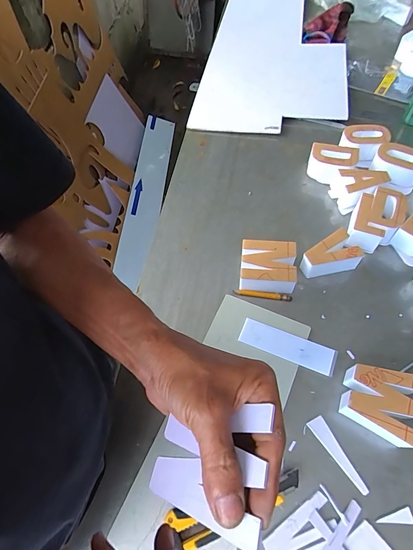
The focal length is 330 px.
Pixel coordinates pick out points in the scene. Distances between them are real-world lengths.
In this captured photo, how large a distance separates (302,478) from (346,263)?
11.96 inches

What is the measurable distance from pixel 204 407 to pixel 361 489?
312mm

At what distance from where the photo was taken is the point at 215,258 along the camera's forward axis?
575mm

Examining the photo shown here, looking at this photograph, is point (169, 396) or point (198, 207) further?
point (198, 207)

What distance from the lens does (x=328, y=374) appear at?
0.46m

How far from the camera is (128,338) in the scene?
262mm

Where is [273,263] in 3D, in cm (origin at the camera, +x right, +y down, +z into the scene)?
(10.1, -1.8, 50.7)

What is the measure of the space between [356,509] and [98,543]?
0.974 feet

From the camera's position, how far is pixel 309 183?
64.2cm

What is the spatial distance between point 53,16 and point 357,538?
1.68 meters

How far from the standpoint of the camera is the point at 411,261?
0.55m

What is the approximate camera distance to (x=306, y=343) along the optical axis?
48.2 centimetres

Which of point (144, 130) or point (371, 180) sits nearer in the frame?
point (371, 180)

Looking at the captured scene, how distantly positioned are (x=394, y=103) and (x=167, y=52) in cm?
178.0

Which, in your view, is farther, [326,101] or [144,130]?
[144,130]

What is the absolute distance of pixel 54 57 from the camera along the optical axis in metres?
1.22

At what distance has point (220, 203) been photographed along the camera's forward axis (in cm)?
62.2

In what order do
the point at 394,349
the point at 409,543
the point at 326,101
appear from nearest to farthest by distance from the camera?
the point at 409,543
the point at 394,349
the point at 326,101

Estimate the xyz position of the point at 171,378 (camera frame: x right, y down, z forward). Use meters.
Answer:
(-0.024, 0.072, 0.230)

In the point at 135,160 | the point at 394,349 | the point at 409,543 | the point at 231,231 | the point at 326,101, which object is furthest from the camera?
the point at 135,160

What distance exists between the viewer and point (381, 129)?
627 mm

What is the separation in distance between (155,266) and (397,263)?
1.325ft

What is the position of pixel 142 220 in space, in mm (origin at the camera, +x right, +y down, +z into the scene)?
(-299, -255, 1547)
